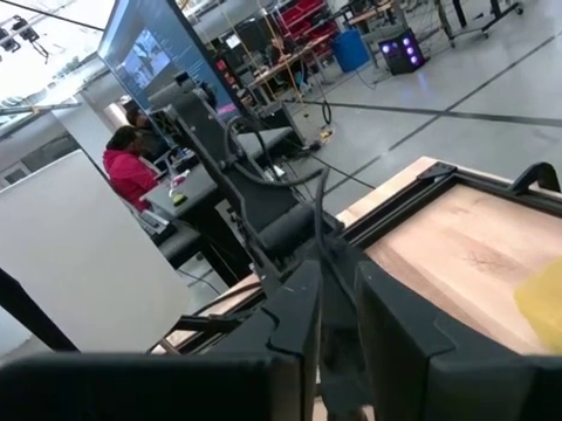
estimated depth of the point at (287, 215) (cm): 39.0
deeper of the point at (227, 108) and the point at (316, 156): point at (316, 156)
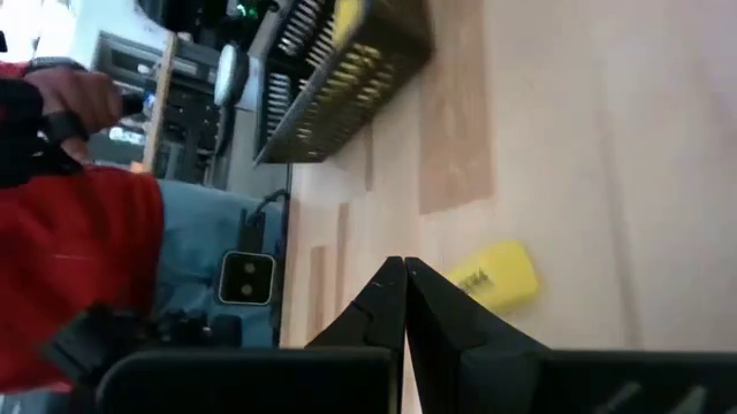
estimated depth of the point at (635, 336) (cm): 10.2
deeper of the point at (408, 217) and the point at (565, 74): point at (408, 217)
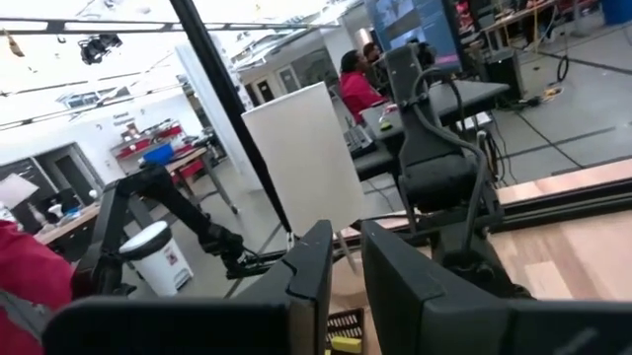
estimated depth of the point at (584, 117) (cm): 279.2
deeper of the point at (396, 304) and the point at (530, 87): point at (530, 87)
